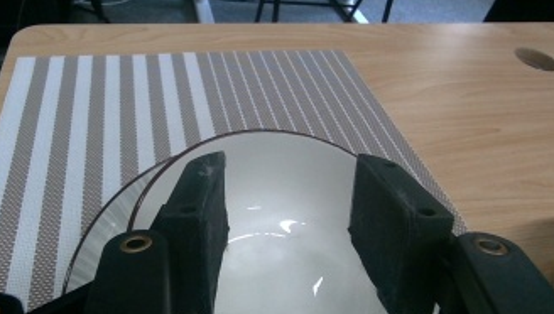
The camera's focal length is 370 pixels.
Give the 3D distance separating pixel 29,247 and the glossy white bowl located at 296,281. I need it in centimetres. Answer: 14.7 cm
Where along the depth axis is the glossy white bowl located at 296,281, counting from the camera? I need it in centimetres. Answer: 19.2 cm
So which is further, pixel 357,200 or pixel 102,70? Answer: pixel 102,70
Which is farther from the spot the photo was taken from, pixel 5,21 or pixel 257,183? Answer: pixel 5,21
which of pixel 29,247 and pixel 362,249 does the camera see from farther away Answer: pixel 29,247
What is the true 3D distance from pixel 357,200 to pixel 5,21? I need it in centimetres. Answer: 128.7 cm
